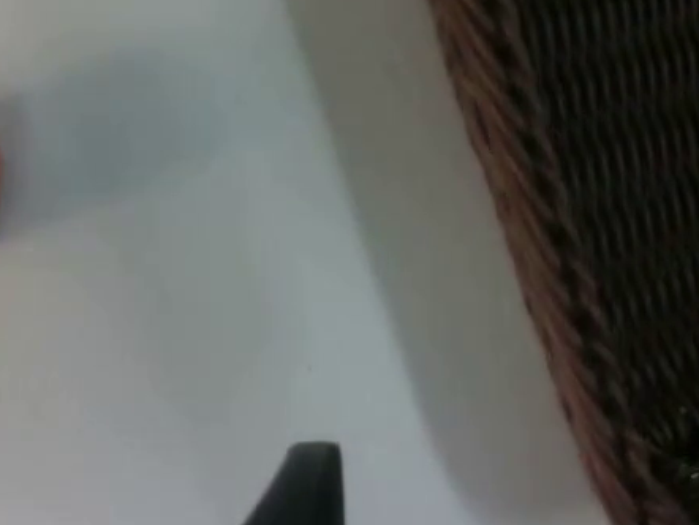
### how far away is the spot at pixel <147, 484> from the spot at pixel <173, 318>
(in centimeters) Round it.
about 5 centimetres

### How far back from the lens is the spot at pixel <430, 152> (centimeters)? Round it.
about 31 centimetres

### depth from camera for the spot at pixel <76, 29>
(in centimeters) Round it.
about 29 centimetres

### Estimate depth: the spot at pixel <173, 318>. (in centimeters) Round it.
about 29 centimetres

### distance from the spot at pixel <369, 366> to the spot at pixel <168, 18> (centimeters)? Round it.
about 12 centimetres

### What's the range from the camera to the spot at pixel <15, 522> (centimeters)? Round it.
about 28 centimetres

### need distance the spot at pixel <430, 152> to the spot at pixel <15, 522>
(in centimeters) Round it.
about 17 centimetres

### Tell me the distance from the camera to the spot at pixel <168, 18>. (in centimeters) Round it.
about 29 centimetres

